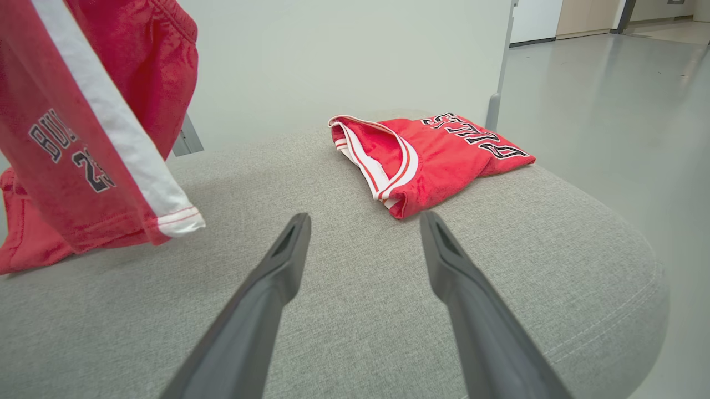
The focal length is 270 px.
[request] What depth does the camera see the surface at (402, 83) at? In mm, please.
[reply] 838
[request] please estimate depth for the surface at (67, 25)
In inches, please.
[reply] 5.2
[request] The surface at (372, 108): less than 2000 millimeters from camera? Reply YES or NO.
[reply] YES
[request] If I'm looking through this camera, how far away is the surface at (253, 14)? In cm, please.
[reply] 63.7
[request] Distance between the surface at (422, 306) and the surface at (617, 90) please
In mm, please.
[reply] 2703
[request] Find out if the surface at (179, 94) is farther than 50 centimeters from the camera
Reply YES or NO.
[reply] NO
